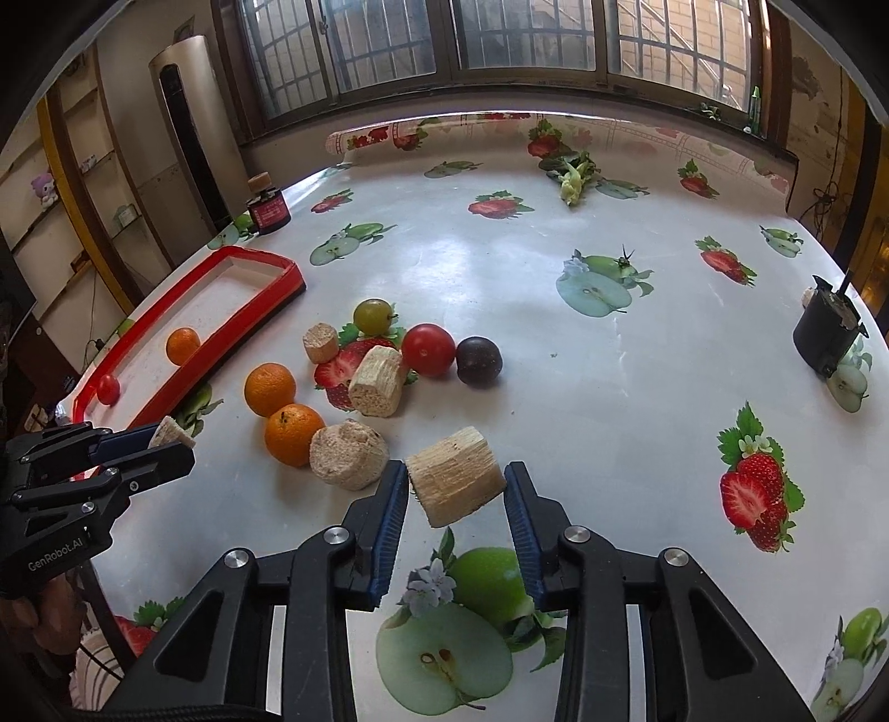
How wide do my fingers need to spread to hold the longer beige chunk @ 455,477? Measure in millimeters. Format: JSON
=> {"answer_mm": 29}
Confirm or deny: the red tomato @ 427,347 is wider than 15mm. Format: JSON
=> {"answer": true}
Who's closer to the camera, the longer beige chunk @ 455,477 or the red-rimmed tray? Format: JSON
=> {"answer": "longer beige chunk"}
